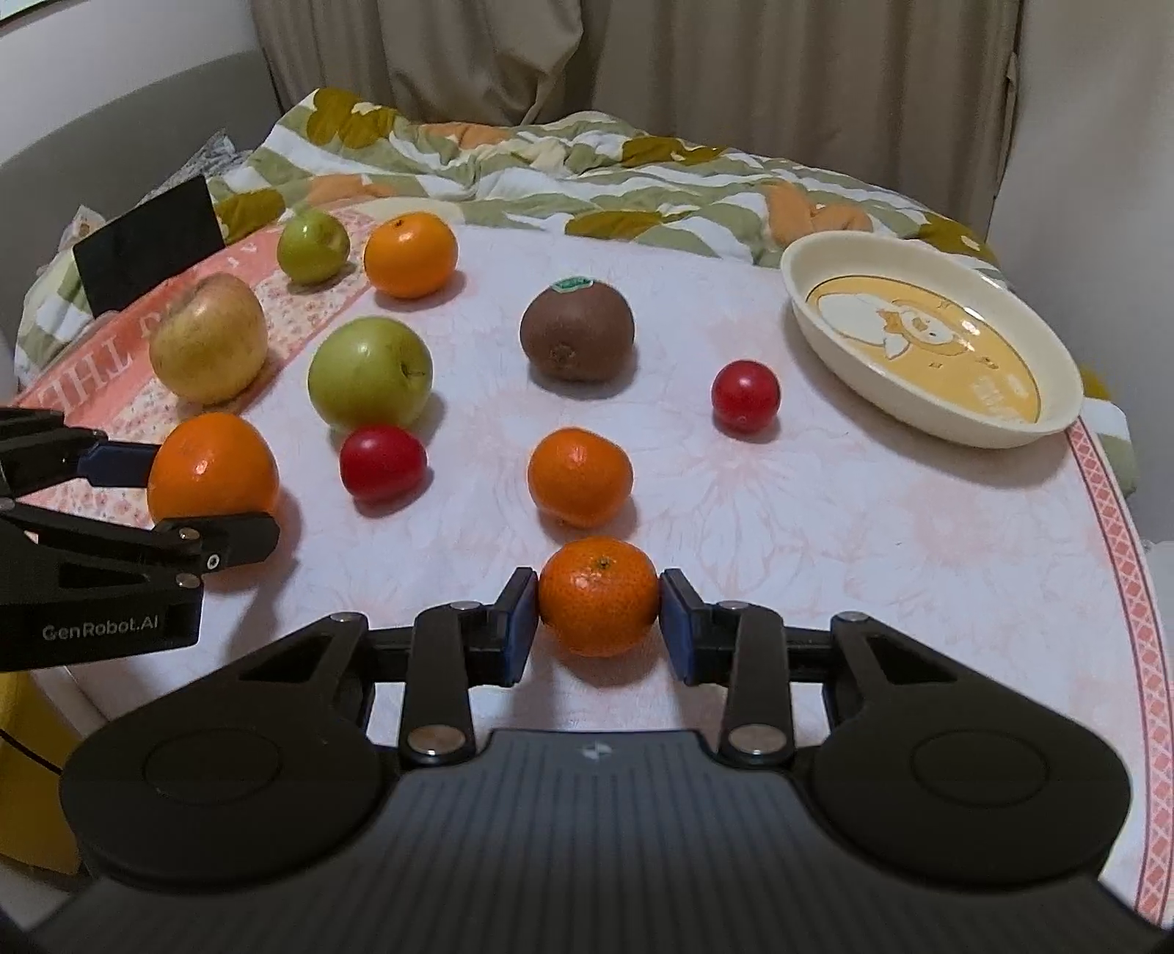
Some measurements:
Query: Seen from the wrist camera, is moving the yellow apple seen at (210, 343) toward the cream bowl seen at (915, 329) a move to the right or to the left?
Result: right
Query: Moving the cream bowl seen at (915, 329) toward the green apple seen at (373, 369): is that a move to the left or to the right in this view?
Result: left
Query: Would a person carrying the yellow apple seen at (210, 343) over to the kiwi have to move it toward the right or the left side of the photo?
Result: right
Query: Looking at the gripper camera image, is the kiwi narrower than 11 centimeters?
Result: yes
